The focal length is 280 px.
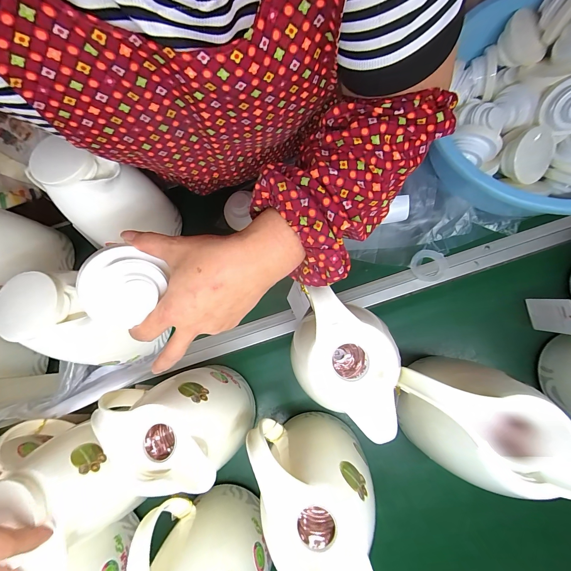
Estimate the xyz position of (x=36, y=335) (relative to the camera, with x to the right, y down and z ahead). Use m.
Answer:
(-0.294, 0.059, 0.331)

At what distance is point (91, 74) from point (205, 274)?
0.165m

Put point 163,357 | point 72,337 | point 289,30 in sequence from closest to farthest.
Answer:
point 289,30 → point 163,357 → point 72,337

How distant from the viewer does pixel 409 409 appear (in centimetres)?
39.5

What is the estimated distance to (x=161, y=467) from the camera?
31.0 cm

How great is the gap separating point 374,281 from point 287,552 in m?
0.386

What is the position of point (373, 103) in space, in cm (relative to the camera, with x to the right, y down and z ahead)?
(7.5, -15.4, 23.9)

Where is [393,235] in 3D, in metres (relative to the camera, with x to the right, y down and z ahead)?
(0.199, -0.093, 0.516)

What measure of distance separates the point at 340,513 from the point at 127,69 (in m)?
0.432

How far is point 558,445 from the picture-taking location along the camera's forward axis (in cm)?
27.7

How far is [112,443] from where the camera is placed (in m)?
0.314

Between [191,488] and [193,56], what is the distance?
0.378 m

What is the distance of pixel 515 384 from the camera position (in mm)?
304

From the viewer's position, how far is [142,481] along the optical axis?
0.301 meters

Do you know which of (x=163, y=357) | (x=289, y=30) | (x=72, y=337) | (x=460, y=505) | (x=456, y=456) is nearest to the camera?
(x=289, y=30)

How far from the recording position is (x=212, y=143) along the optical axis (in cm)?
28.7

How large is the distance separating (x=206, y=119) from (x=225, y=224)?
1.066 ft

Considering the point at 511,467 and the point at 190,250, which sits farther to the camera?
the point at 511,467

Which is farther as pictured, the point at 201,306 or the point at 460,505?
the point at 460,505

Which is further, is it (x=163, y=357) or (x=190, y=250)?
(x=163, y=357)

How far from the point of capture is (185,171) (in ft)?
1.092

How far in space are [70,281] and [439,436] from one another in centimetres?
49.3

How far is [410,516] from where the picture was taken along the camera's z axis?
43.5 cm
